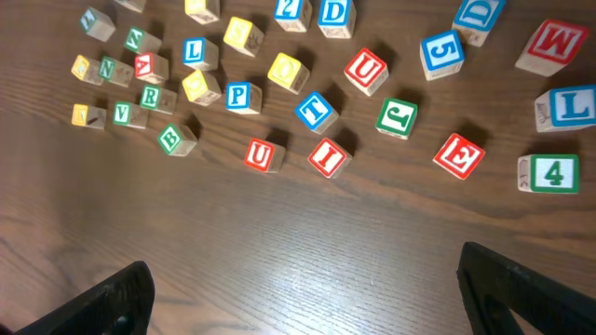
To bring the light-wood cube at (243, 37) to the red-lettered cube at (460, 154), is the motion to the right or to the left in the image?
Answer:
right
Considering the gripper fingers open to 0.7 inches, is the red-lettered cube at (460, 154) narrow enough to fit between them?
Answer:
No.
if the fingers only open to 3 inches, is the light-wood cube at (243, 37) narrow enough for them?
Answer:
Yes.
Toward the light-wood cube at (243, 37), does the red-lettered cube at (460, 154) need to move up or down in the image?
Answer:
up
